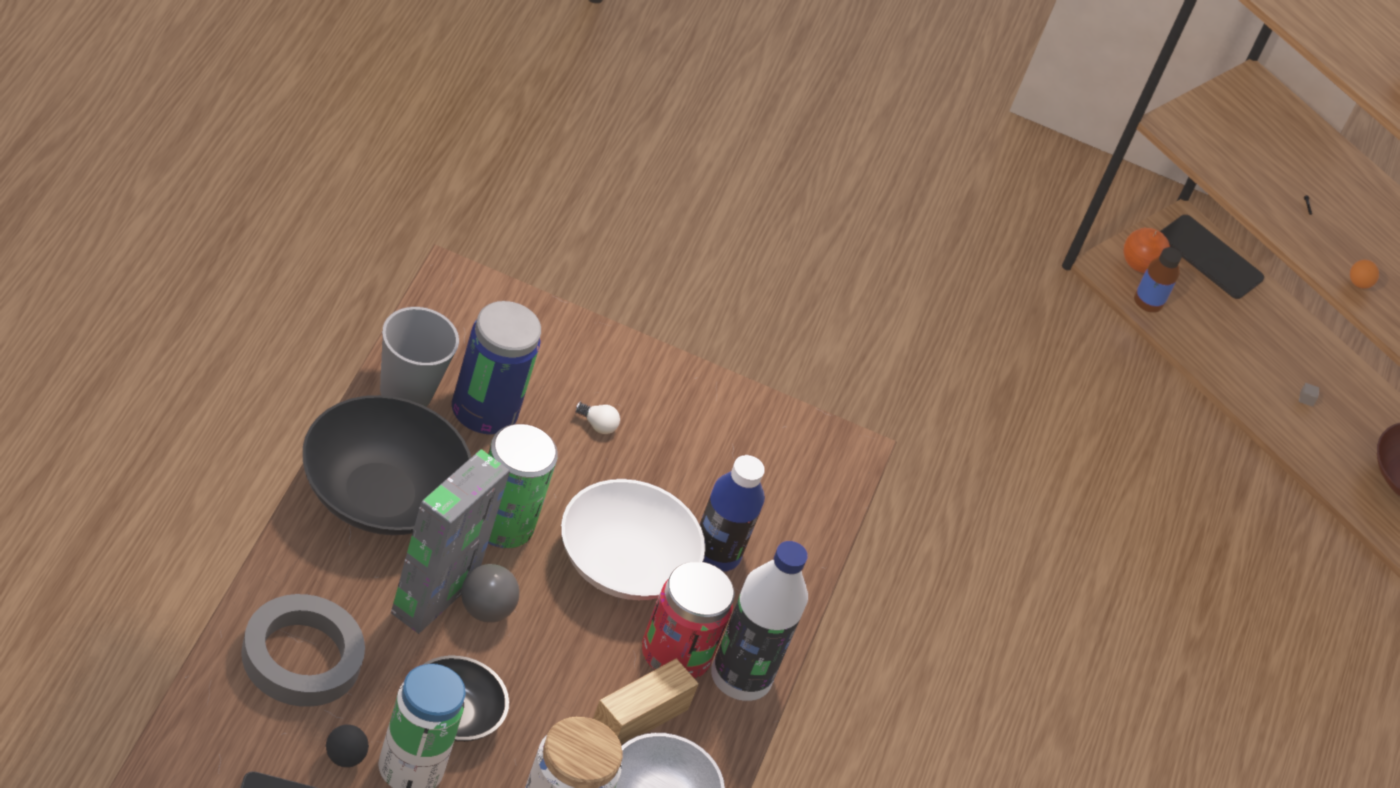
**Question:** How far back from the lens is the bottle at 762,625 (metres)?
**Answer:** 3.19 meters.

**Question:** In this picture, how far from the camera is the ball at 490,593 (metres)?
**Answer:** 3.22 meters.

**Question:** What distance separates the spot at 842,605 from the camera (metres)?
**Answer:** 4.44 meters.

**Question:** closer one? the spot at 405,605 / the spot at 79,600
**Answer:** The spot at 405,605.

